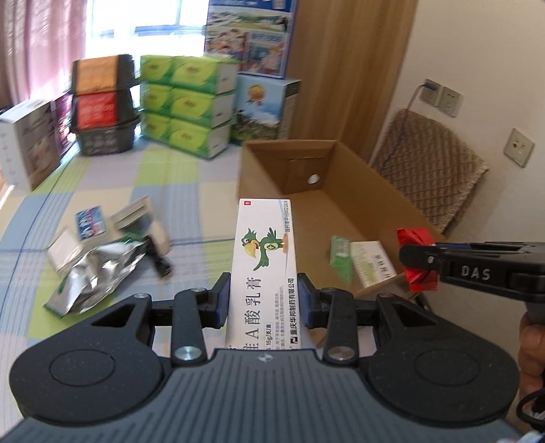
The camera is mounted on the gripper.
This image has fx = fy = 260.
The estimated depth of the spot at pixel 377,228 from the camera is 46.3 cm.
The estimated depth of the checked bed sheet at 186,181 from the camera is 54.7 cm.
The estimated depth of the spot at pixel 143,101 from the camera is 59.4 cm.
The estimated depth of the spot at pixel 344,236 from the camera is 49.9 cm.
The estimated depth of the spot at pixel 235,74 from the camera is 55.1 cm.
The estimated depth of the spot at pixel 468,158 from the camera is 59.6 cm.
